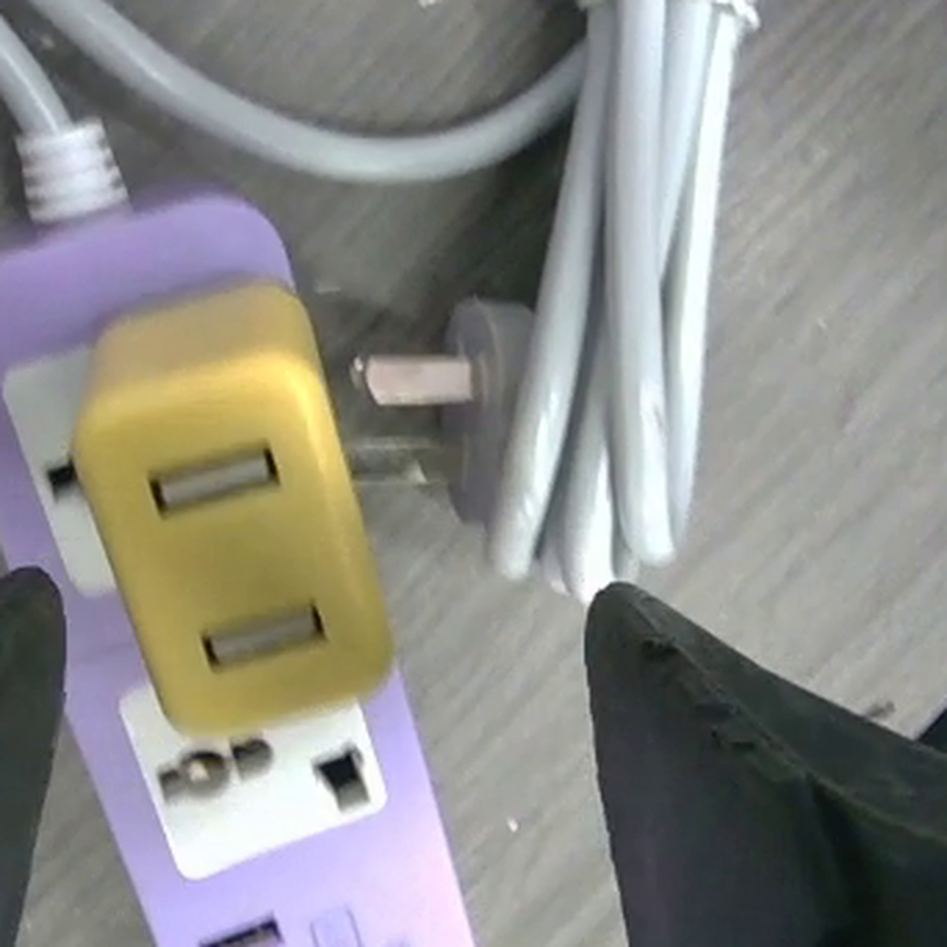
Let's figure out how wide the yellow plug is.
25 mm
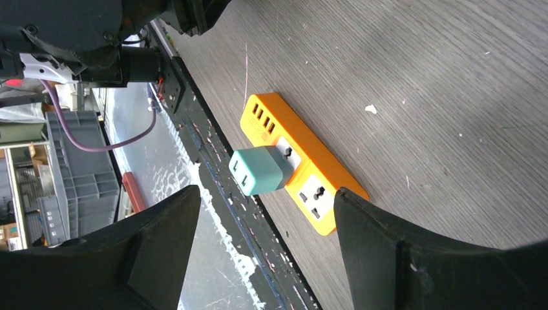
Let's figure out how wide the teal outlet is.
54 mm
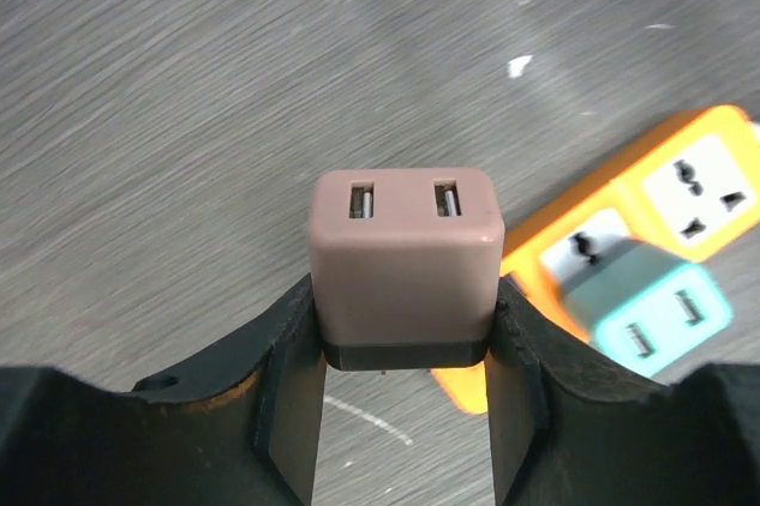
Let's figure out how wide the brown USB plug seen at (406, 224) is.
38 mm
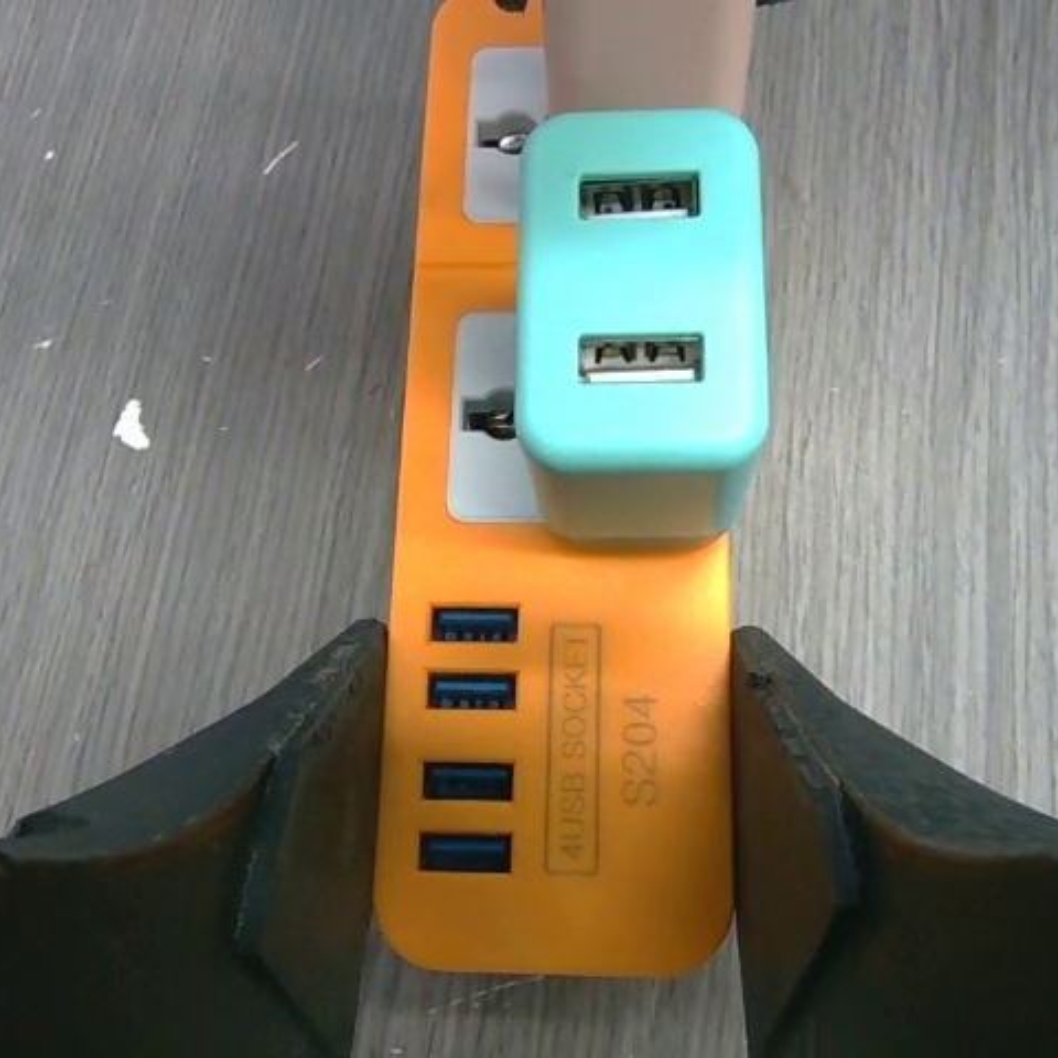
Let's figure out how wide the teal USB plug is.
25 mm
